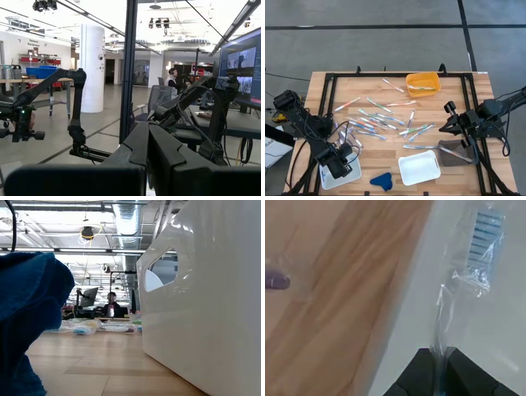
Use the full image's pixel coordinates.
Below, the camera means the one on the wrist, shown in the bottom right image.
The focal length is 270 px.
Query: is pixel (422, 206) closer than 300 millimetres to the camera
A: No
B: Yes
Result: B
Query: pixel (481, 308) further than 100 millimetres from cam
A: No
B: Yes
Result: B
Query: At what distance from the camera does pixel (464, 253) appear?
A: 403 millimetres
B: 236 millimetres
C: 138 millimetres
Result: C
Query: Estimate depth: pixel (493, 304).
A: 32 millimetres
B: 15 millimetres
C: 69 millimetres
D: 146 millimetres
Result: D
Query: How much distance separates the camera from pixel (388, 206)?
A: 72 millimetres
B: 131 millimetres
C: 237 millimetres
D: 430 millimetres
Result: B
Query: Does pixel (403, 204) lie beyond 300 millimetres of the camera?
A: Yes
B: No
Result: B
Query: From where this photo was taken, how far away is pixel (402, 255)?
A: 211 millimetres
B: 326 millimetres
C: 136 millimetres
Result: C
